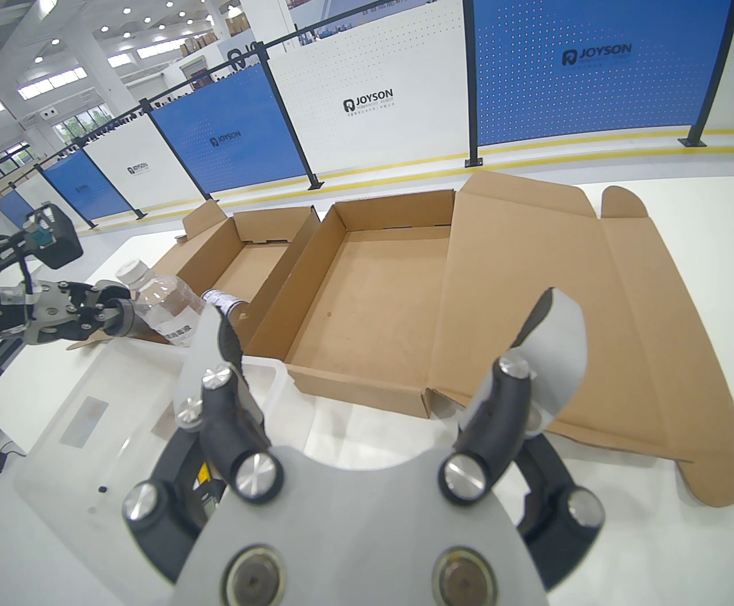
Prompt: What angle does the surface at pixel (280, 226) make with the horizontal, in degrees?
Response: Around 69°

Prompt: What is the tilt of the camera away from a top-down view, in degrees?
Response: Around 42°

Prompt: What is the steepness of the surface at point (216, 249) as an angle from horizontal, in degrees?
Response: Around 77°

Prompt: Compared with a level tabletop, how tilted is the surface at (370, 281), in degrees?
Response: Around 0°

